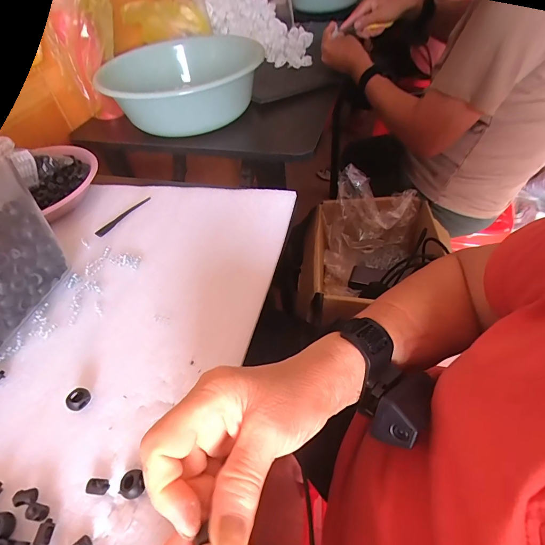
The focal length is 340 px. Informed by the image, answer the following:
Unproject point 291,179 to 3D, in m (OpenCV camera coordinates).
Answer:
(0.096, -0.458, 1.658)

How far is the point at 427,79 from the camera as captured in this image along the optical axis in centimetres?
137.7

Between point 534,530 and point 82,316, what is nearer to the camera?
point 534,530

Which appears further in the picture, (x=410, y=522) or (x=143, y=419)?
(x=143, y=419)

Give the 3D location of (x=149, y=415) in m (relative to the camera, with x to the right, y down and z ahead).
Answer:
(-0.101, 0.118, 0.278)

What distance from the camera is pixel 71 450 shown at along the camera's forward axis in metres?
0.264

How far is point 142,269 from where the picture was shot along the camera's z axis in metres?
0.388

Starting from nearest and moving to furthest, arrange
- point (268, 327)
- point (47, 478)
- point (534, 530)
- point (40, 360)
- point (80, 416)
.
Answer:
1. point (534, 530)
2. point (47, 478)
3. point (80, 416)
4. point (40, 360)
5. point (268, 327)

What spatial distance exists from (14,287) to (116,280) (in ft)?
0.298

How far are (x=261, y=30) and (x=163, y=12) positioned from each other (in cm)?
25.7

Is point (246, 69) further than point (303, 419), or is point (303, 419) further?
point (246, 69)

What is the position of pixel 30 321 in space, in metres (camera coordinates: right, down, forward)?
(-0.249, 0.051, 0.346)

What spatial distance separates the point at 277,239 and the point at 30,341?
0.275m

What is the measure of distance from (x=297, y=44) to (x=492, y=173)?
0.519m

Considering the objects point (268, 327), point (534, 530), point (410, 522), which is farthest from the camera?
point (268, 327)

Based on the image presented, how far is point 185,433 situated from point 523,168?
29.89 inches

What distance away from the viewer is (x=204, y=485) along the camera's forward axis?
7.74 inches

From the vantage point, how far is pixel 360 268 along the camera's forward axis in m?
0.722

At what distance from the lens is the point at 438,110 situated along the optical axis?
56.8 centimetres

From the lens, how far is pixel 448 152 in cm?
67.1

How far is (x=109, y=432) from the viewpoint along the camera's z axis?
270 millimetres

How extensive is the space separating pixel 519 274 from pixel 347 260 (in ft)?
1.534

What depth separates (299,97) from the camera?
700mm
